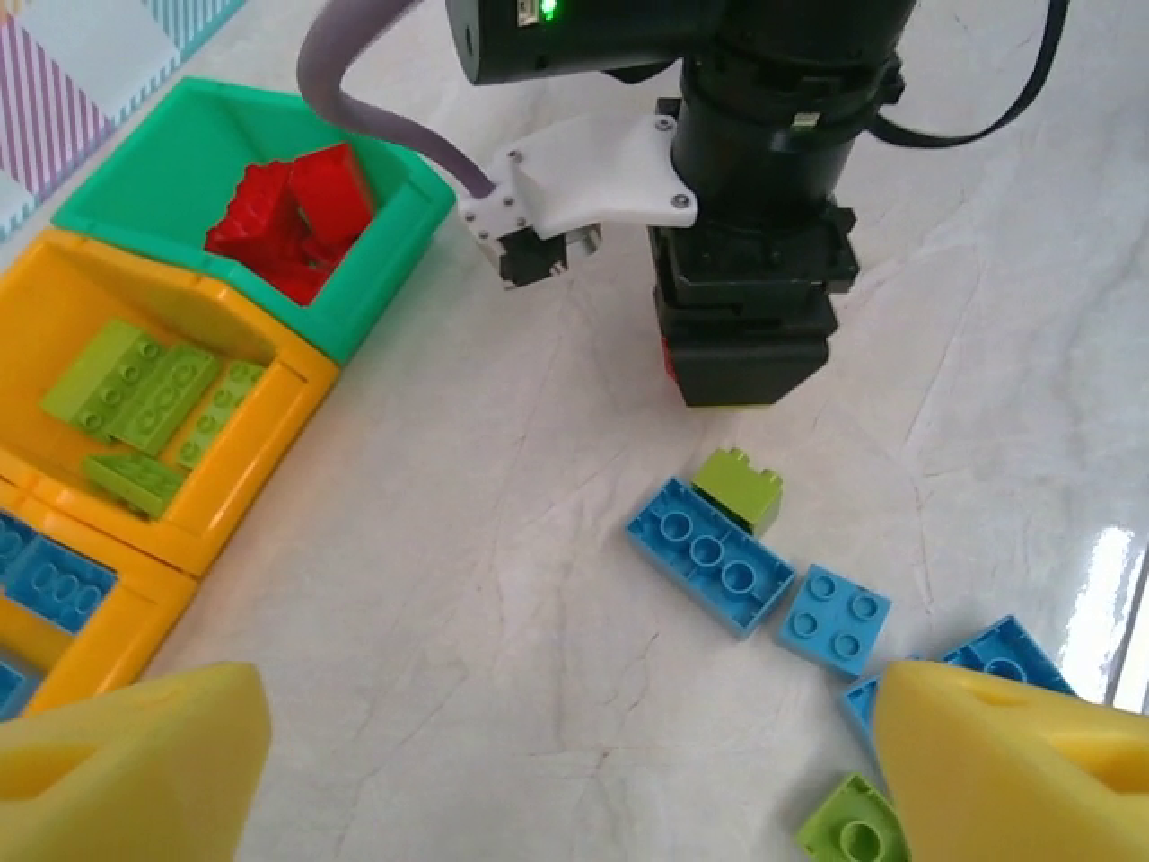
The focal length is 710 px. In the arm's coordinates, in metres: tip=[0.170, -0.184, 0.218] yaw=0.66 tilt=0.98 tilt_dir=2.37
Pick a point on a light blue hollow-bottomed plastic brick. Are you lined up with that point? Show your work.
Light blue hollow-bottomed plastic brick: pixel (1002, 650)
Going straight down, the gripper lands at: (677, 782)
Gap right in the image ~ 0.119 m
Gap up in the image ~ 0.037 m
Image right, in the arm's axes = (cos(yaw), sin(yaw)) = (cos(0.66), sin(0.66)) = (0.790, 0.613)
Image up, in the arm's axes = (-sin(yaw), cos(yaw)) = (-0.613, 0.790)
Move = gap right * image right + gap up * image up = 0.119 * (0.790, 0.613) + 0.037 * (-0.613, 0.790) = (0.071, 0.102) m
Target = tip + move = (0.170, -0.184) + (0.071, 0.102) = (0.241, -0.082) m
Length of the move = sqrt(0.071**2 + 0.102**2) = 0.124 m
Lined up (within 0.02 m)? 0.124 >= 0.02, so no
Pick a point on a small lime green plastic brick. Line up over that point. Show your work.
Small lime green plastic brick: pixel (241, 376)
Going straight down, the gripper lands at: (677, 782)
Gap right in the image ~ -0.211 m
Gap up in the image ~ 0.197 m
Image right, in the arm's axes = (cos(yaw), sin(yaw)) = (cos(0.66), sin(0.66)) = (0.790, 0.613)
Image up, in the arm's axes = (-sin(yaw), cos(yaw)) = (-0.613, 0.790)
Move = gap right * image right + gap up * image up = -0.211 * (0.790, 0.613) + 0.197 * (-0.613, 0.790) = (-0.287, 0.026) m
Target = tip + move = (0.170, -0.184) + (-0.287, 0.026) = (-0.117, -0.158) m
Length of the move = sqrt((-0.287)**2 + 0.026**2) = 0.288 m
Lined up to begin with (within 0.02 m)? 0.288 >= 0.02, so no
